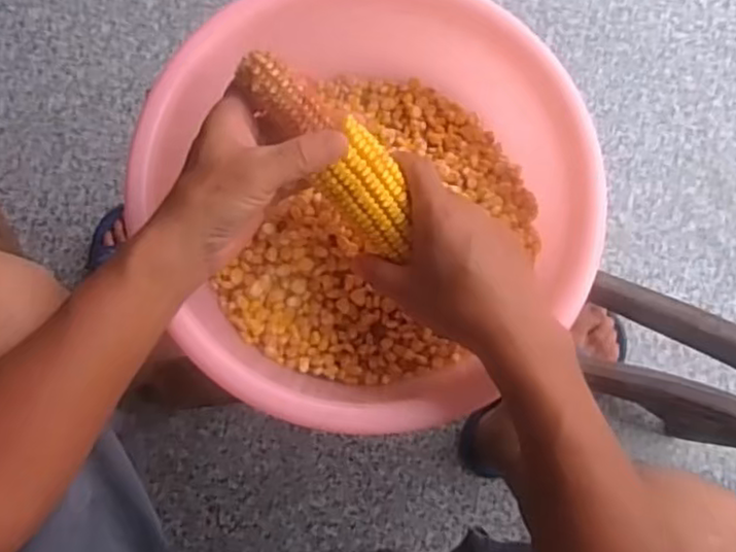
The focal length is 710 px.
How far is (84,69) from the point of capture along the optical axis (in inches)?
36.97

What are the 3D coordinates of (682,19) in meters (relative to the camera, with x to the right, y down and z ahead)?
(0.447, -0.365, 1.013)

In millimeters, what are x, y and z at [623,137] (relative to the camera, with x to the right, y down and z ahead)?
(350, -190, 979)

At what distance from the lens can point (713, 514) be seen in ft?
1.455

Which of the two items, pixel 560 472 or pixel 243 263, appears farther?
pixel 243 263

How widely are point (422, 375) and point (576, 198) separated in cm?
16.8

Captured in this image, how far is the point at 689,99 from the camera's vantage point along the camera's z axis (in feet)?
3.288

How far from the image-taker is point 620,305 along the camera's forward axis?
605mm

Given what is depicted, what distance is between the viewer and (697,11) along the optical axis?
1.019 metres

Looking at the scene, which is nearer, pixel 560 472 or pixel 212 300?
pixel 560 472

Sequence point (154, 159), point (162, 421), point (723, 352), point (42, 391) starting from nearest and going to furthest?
point (42, 391) < point (154, 159) < point (723, 352) < point (162, 421)

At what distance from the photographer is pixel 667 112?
99.3 centimetres

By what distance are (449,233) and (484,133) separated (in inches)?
7.01

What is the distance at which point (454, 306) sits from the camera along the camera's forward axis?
430 millimetres

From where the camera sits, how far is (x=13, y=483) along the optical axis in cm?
36.1

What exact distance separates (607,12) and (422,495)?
70.8 centimetres

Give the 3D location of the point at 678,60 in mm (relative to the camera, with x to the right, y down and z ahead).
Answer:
(437, -304, 1005)

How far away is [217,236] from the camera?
1.381 ft

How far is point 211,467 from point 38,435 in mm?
538

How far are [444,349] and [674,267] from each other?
0.571m

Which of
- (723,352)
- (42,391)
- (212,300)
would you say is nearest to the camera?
(42,391)

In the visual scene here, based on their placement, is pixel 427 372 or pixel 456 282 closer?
pixel 456 282

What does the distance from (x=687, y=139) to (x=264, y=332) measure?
2.416 feet
